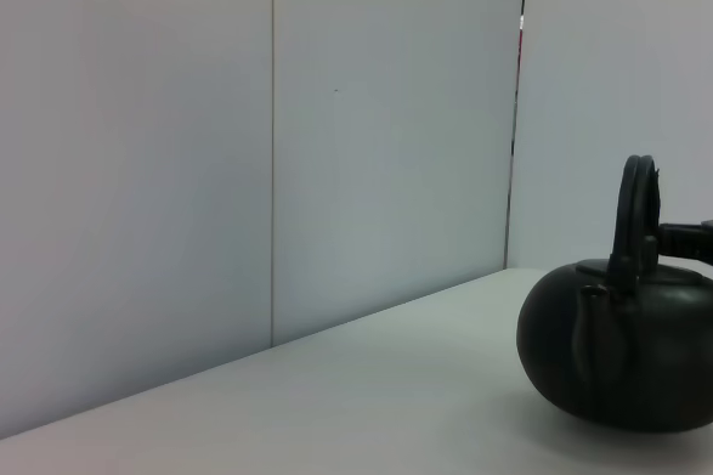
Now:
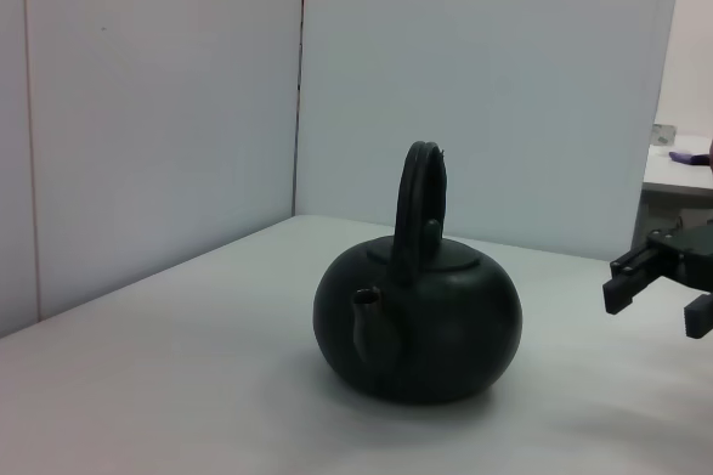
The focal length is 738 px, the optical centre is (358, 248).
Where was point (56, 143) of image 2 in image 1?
[293, 190]
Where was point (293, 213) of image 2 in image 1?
[505, 266]
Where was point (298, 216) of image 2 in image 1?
[509, 269]
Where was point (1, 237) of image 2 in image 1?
[245, 270]
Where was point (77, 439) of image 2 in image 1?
[300, 444]
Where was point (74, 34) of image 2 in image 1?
[312, 96]
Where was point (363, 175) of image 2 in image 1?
[578, 228]
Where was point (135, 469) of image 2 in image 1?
[349, 474]
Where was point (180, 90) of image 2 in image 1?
[400, 145]
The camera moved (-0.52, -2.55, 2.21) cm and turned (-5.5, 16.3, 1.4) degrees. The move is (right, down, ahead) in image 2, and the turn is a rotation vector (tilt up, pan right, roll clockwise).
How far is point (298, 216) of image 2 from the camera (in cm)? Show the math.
Match in image 1: (509, 269)
Lens distortion: small
Corrected for the turn = (509, 269) rotated by (5.5, -16.3, -1.4) degrees = (296, 197)
Parallax in y = 197 - 216 = -19 px
Pixels from centre = 197 - 248 = -51 px
Depth = (focal length × move down - pixels from centre × move ahead) / parallax = (738 × (-2.55) - (-51) × 2.21) / (-19) = (-1881.9 - (-112.71)) / (-19) = -1769.19 / (-19) = 93.1 cm
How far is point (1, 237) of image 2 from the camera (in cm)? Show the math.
Match in image 1: (245, 270)
Lens distortion: small
Corrected for the turn = (245, 270) rotated by (5.5, -16.3, -1.4) degrees = (13, 203)
Parallax in y = 203 - 237 = -34 px
Pixels from centre = 203 - 248 = -45 px
Depth = (focal length × move down - pixels from centre × move ahead) / parallax = (738 × (-2.55) - (-45) × 2.21) / (-34) = (-1881.9 - (-99.45)) / (-34) = -1782.45 / (-34) = 52.4 cm
